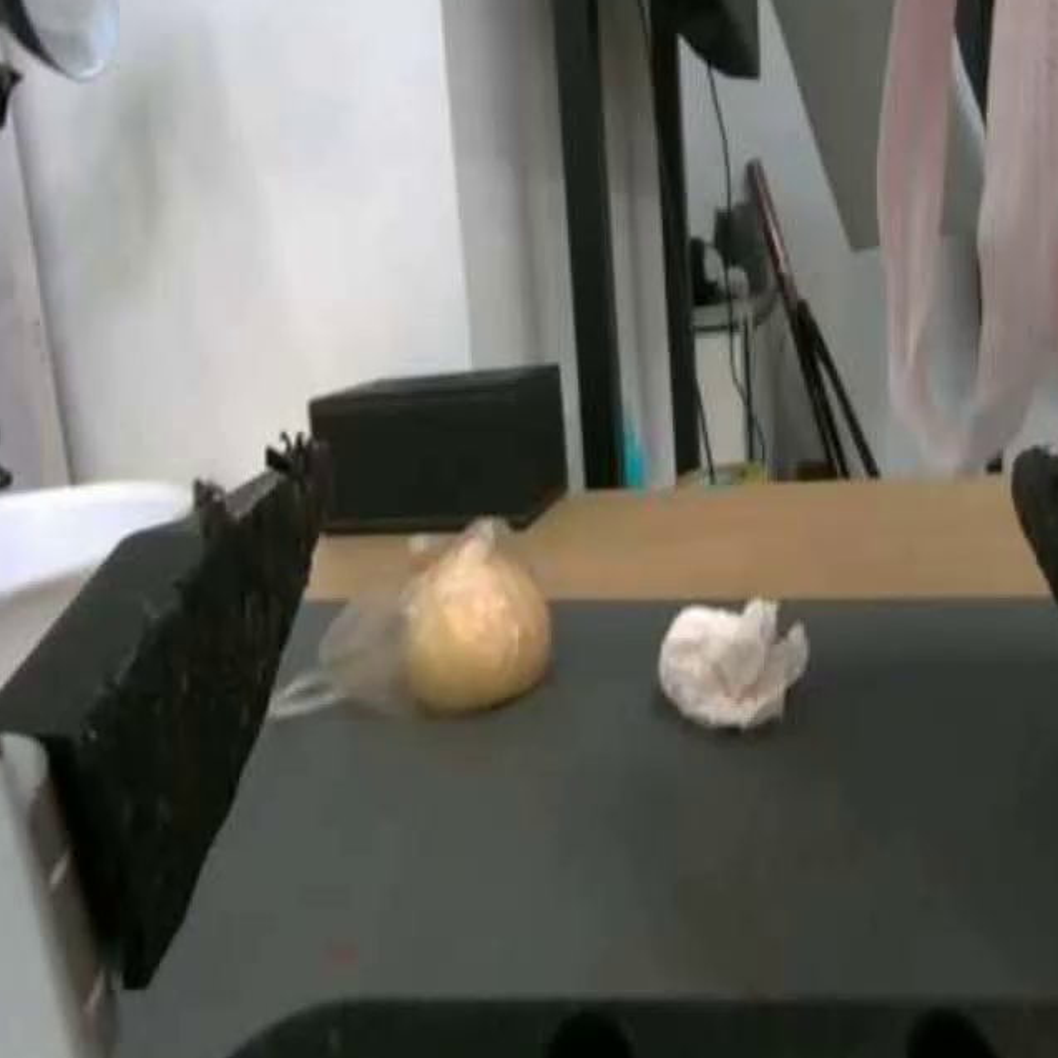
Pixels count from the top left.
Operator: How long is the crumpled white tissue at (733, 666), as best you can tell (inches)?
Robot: approx. 3 in
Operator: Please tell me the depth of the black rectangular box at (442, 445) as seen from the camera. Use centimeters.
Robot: approx. 67 cm
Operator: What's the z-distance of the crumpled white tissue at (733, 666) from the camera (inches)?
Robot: approx. 14 in
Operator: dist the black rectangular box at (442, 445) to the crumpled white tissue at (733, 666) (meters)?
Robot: approx. 0.38 m
